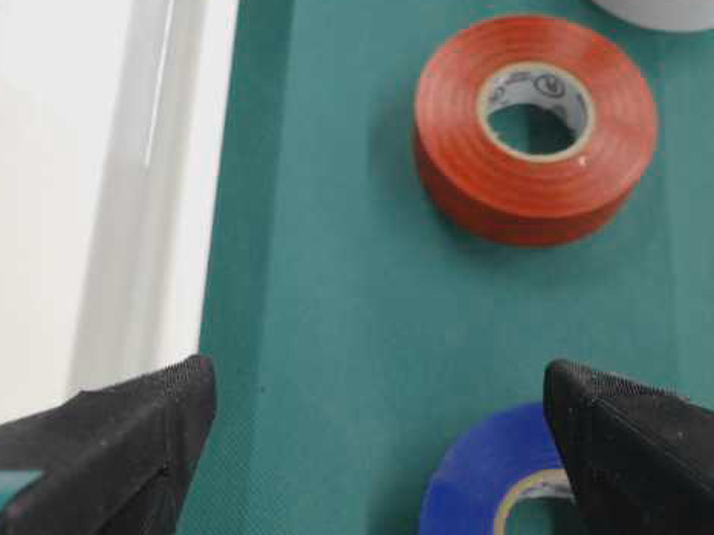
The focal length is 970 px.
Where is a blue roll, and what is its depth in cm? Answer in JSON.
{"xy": [505, 460], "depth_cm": 25.5}
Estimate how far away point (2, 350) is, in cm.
27.7
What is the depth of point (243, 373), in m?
0.278
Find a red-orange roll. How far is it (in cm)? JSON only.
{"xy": [516, 197], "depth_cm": 28.5}
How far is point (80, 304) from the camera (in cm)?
28.3
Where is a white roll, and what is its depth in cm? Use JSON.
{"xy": [652, 3], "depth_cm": 32.4}
